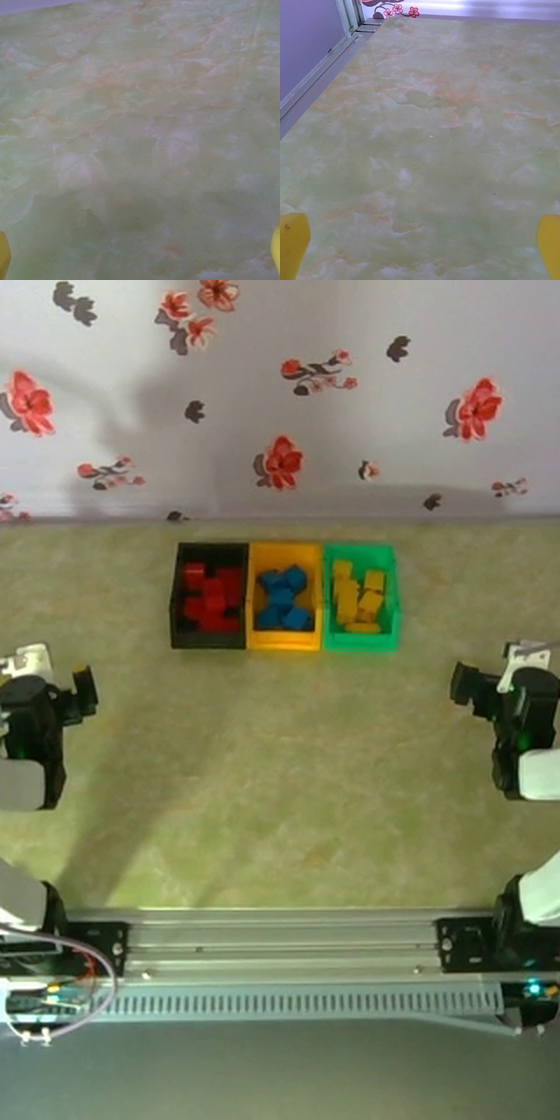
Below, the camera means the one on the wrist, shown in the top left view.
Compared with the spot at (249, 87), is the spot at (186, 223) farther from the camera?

nope

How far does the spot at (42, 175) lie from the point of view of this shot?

18.5 cm, roughly.

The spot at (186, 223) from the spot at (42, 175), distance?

Straight line: 10.3 cm.

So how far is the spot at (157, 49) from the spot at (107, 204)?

I'd say 17.5 cm.

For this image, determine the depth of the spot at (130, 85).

It's about 23.9 cm away.

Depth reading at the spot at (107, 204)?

I'd say 16.8 cm.

